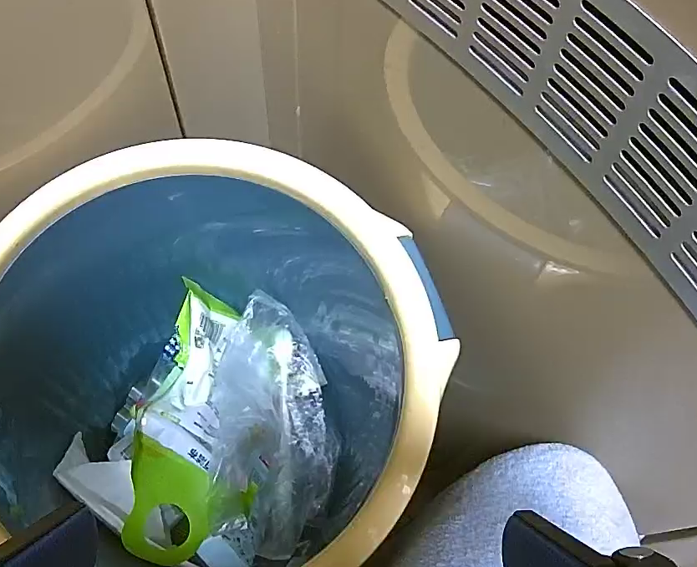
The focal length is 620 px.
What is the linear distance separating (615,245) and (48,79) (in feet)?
0.927

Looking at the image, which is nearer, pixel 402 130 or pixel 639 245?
pixel 639 245

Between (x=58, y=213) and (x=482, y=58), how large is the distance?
223 millimetres

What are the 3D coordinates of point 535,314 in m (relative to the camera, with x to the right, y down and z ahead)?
(0.084, 0.013, 0.274)

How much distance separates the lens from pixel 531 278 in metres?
0.261

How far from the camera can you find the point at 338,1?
0.855 ft

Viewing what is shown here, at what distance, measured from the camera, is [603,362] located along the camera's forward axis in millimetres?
247

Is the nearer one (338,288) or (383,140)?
(383,140)

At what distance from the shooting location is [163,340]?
42.2cm

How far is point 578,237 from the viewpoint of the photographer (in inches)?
8.72

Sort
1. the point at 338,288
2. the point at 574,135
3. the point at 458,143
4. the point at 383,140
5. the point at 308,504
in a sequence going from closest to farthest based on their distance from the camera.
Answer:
1. the point at 574,135
2. the point at 458,143
3. the point at 383,140
4. the point at 338,288
5. the point at 308,504

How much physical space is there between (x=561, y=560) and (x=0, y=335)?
302 millimetres

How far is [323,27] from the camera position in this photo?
0.938 feet

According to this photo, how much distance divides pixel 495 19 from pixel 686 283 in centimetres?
10.4

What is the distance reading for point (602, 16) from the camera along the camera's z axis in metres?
0.154

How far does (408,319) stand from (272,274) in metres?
0.140

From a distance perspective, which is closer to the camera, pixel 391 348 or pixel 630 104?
pixel 630 104

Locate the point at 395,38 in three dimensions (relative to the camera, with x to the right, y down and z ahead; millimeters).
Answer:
(20, -101, 245)

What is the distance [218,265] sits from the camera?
0.399m

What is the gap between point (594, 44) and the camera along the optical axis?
6.39 inches

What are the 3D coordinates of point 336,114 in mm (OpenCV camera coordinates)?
(-6, -90, 329)

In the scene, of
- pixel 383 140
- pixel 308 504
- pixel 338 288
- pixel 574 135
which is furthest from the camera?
pixel 308 504

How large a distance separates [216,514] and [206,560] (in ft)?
0.106
